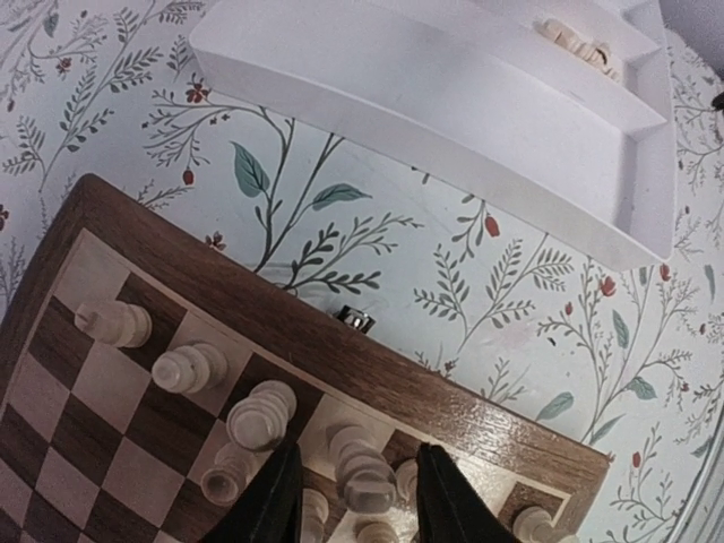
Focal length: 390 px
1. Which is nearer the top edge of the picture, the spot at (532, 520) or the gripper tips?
The gripper tips are closer to the top edge than the spot at (532, 520).
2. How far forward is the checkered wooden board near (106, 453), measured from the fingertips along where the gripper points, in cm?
I'd say 1.5 cm.
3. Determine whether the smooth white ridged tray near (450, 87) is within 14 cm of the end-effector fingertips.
no
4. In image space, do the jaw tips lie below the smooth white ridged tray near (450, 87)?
Yes.
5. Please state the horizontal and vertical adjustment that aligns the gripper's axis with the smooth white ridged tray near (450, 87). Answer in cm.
Move the gripper 5.1 cm to the right and 9.3 cm up.
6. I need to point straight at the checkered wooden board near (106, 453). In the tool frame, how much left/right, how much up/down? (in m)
In the tool frame, pointing the fingers straight at the checkered wooden board near (106, 453) calls for a shift of 0.104 m to the left and 0.035 m down.
